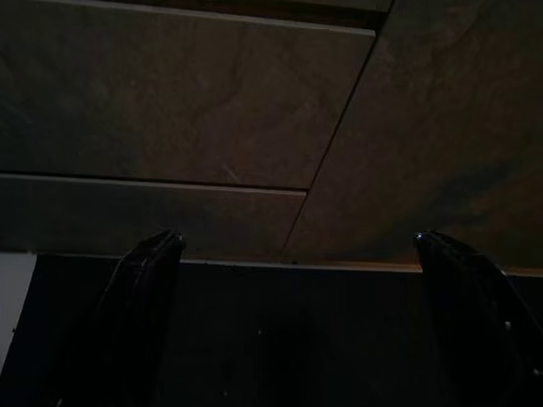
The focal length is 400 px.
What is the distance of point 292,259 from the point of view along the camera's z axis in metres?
0.78

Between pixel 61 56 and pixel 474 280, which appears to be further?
pixel 61 56

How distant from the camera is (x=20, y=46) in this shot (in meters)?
0.35

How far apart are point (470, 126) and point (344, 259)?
395mm

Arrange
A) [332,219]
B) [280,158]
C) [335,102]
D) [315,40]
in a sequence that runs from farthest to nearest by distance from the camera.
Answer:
[332,219]
[280,158]
[335,102]
[315,40]

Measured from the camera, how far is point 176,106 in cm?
41.9

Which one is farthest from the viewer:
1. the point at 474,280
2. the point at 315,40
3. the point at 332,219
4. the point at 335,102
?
the point at 332,219

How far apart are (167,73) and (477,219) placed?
51.1cm

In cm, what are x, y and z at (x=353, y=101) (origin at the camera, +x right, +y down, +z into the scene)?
(8.4, -10.4, 40.7)

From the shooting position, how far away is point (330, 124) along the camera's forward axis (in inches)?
17.32

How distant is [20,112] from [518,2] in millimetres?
481

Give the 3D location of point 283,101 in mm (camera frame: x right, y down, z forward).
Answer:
(13, -106, 410)

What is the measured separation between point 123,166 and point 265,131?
0.19m

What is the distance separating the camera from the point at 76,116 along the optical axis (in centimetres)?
43.1

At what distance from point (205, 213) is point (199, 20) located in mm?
344

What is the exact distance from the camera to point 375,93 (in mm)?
398

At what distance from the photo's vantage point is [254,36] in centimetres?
33.5

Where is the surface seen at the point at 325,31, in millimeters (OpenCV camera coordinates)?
(46, -144, 332)

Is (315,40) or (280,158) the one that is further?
(280,158)

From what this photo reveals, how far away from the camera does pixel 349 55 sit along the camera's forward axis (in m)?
0.36

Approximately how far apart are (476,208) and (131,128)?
498 millimetres

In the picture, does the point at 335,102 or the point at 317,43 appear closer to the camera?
the point at 317,43

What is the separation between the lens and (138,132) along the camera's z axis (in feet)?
1.49
